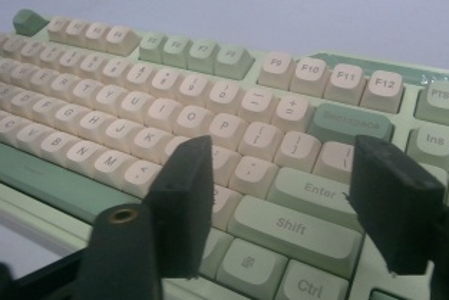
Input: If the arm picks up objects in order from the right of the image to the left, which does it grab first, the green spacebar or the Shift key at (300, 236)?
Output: the Shift key
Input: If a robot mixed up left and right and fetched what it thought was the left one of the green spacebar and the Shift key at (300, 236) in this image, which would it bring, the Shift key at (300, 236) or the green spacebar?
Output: the Shift key
